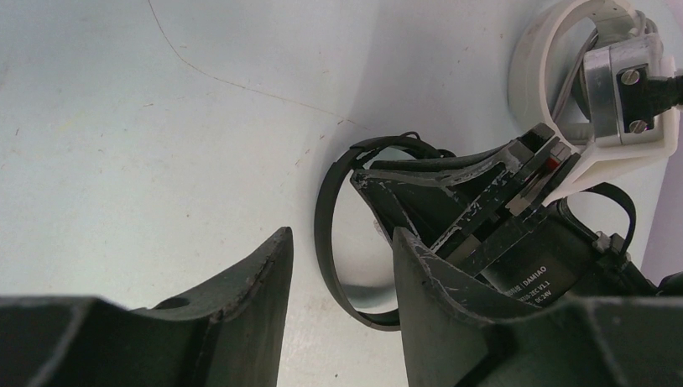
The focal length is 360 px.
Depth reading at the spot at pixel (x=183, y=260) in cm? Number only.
22

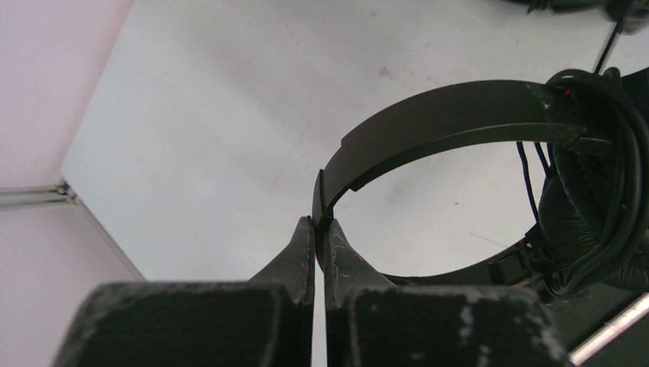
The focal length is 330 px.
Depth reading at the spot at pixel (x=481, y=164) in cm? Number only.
36

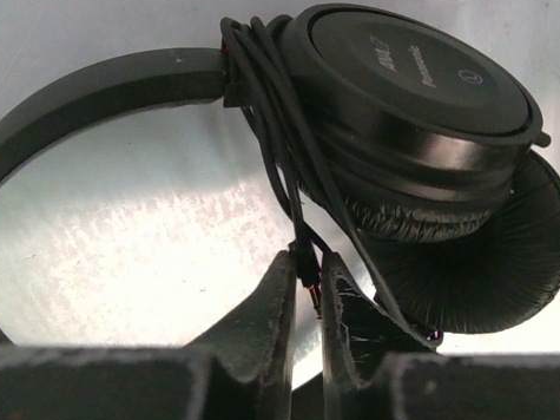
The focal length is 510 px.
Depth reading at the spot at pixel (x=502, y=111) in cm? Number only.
12

